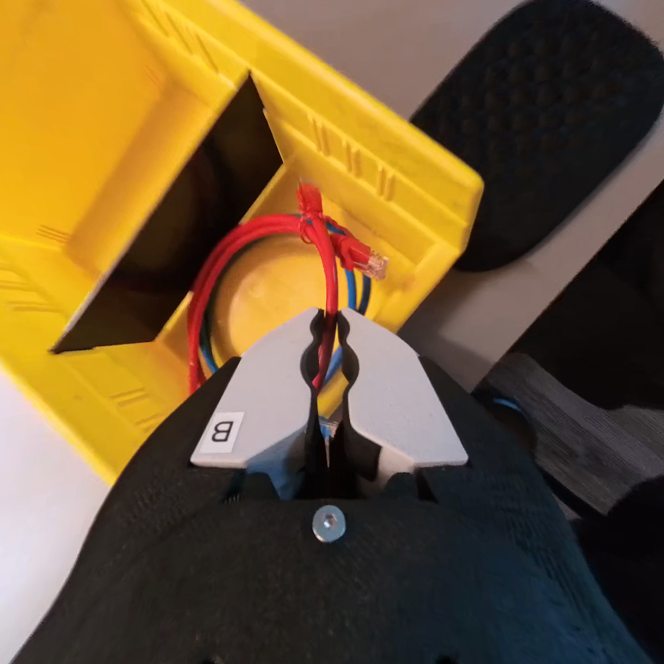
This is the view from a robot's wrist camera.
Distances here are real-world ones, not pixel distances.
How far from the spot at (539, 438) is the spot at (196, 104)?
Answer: 1124 mm
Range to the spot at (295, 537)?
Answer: 48 mm
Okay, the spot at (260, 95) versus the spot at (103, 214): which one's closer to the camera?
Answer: The spot at (260, 95)
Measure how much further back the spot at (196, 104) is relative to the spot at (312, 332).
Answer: 126 mm
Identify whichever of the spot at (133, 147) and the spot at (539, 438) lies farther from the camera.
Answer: The spot at (539, 438)
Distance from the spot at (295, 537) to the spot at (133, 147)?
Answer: 324 mm
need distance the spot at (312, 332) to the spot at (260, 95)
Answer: 152 mm
